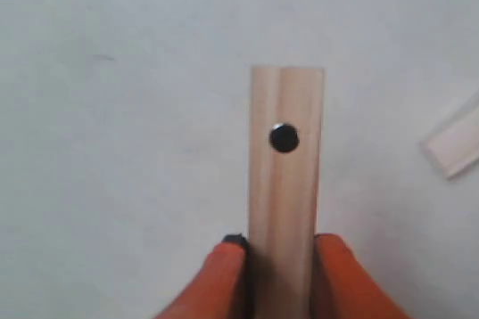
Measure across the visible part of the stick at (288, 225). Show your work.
Physical size ≈ 1.5 cm
Edges: (249, 224), (314, 226)
Apparent size = √((314 − 249)² + (226 − 224)²) = 65 px
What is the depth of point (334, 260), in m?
0.097
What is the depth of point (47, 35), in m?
0.164
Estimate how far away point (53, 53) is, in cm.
16.6
